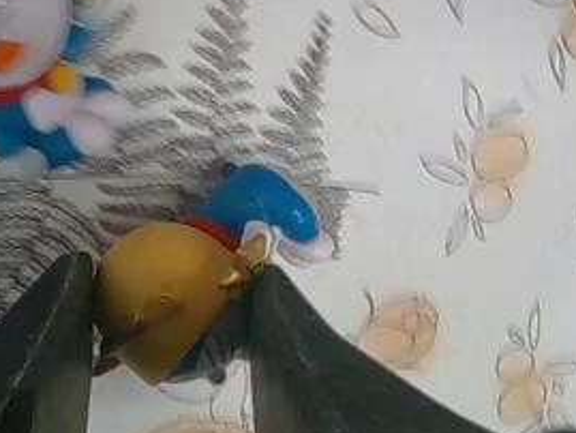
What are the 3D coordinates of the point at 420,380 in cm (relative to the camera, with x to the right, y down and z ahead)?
(2.9, 3.6, 19.4)

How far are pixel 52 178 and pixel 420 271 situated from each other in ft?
0.265

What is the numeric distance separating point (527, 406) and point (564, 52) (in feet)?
0.270

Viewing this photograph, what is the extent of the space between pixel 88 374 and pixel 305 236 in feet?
0.212

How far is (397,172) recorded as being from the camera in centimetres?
17.5

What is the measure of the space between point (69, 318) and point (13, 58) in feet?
0.127

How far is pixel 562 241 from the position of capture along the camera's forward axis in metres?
0.195

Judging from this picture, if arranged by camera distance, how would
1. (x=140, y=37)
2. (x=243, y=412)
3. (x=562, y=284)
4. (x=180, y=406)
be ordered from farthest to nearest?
1. (x=562, y=284)
2. (x=180, y=406)
3. (x=140, y=37)
4. (x=243, y=412)

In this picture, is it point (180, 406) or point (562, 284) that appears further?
point (562, 284)

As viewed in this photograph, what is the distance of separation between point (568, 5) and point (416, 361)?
0.081 m

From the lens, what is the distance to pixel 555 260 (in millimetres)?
196

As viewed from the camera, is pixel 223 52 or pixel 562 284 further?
pixel 562 284

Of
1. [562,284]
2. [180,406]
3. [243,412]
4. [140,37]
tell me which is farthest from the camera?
[562,284]

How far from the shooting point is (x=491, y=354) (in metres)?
0.198

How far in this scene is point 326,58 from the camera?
6.40 inches

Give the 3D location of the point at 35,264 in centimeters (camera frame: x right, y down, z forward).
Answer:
(-4.8, 0.9, 15.6)

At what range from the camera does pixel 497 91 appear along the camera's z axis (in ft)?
0.582

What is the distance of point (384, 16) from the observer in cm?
16.4

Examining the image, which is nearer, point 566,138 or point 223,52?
point 223,52

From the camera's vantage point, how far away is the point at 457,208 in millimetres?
183

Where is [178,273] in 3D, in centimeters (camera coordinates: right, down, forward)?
(-1.8, 0.9, 13.7)

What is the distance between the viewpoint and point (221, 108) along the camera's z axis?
15.9 cm

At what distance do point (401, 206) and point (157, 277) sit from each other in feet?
0.204
